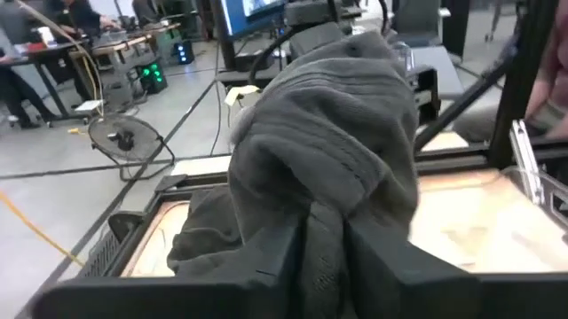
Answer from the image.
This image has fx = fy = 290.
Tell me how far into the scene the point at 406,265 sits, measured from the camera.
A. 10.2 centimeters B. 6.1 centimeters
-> B
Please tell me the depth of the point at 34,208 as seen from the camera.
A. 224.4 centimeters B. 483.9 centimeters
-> A
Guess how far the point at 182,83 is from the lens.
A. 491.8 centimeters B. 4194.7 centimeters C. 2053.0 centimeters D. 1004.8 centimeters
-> A
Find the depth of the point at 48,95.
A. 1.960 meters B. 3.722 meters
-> B
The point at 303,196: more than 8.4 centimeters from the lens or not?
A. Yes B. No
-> A
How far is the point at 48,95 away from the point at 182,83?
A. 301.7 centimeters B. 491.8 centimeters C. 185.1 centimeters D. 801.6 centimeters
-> C
